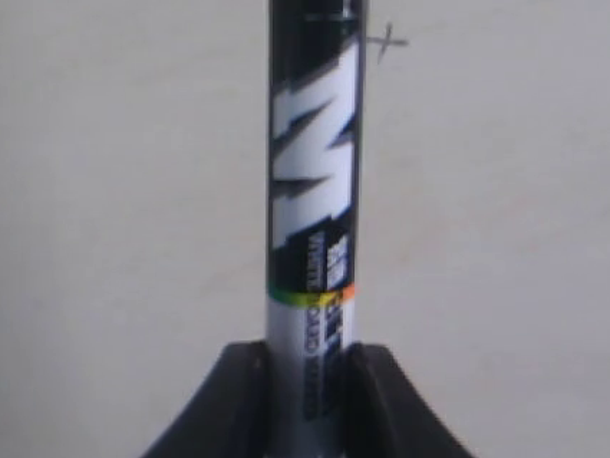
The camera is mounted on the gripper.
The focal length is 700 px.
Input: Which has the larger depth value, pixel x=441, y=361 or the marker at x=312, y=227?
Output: pixel x=441, y=361
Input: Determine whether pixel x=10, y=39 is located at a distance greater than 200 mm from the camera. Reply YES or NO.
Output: NO
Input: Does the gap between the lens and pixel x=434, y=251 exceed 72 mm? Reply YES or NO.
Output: YES
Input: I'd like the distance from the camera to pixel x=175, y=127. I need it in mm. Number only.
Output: 165
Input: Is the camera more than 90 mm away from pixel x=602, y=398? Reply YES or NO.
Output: YES
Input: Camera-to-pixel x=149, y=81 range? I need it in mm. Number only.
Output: 162
